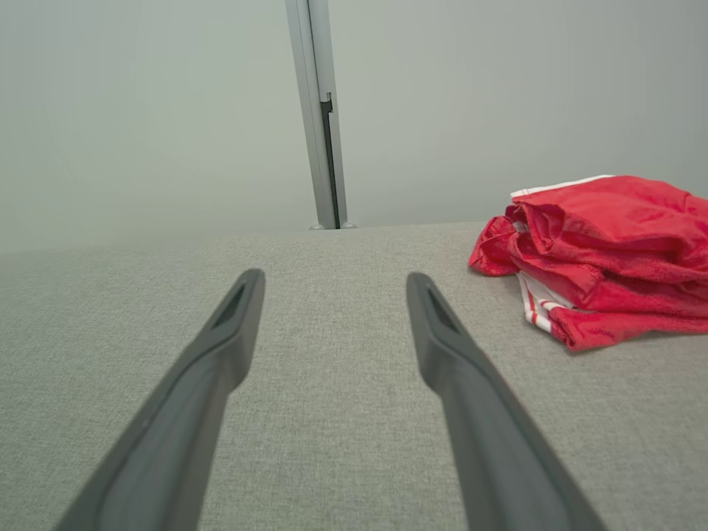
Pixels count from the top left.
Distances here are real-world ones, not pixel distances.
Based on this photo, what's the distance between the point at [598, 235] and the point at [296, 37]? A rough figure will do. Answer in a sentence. The distance from the point at [598, 235] to the point at [296, 37] is 58 centimetres.
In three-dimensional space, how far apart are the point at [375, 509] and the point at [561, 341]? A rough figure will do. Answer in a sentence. Going straight from the point at [375, 509] to the point at [561, 341] covers 17 centimetres.
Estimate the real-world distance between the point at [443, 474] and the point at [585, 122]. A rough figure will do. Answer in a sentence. The direct distance between the point at [443, 474] and the point at [585, 122] works out to 68 centimetres.
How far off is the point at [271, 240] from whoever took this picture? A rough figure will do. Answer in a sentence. From where the picture was taken, the point at [271, 240] is about 46 centimetres away.
